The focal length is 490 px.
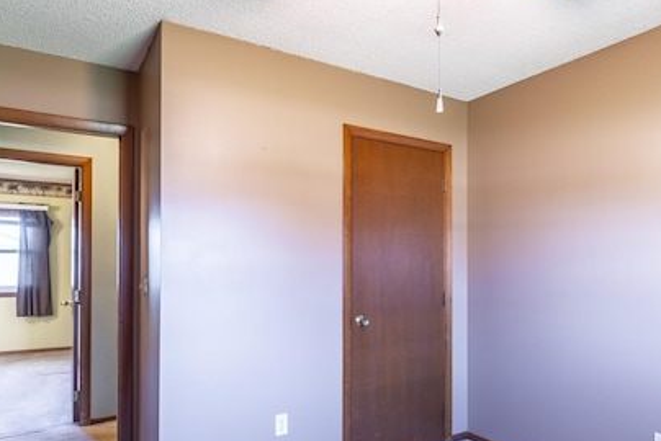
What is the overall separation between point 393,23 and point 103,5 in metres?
1.35

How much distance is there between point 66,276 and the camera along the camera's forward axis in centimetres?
715

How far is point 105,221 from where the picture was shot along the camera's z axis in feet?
13.7

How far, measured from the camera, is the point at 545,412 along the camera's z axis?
9.23 feet

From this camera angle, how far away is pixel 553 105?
2940mm

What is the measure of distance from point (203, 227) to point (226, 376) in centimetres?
78

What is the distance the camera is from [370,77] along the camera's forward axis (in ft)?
10.4

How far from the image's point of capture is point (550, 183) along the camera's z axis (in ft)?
9.55

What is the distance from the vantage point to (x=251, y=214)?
268 centimetres

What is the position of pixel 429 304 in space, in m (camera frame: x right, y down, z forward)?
(0.69, 0.59, 3.30)

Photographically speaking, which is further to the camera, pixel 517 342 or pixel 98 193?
pixel 98 193

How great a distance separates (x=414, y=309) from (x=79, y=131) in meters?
2.35

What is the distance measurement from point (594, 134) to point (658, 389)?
4.56ft

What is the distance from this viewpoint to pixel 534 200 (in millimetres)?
3007

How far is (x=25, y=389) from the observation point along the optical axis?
4.97m

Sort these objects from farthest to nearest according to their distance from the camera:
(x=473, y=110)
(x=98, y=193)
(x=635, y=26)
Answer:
(x=98, y=193) → (x=473, y=110) → (x=635, y=26)

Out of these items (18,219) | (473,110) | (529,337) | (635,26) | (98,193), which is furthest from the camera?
(18,219)

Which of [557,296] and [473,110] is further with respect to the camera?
[473,110]

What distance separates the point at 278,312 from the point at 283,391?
44 centimetres

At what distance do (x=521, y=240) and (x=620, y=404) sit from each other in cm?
110

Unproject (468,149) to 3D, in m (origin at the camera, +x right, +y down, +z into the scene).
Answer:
(1.02, -0.51, 3.54)

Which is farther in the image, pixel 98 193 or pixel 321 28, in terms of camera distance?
pixel 98 193

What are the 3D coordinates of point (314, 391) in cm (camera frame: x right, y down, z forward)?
(-9, 100, 279)
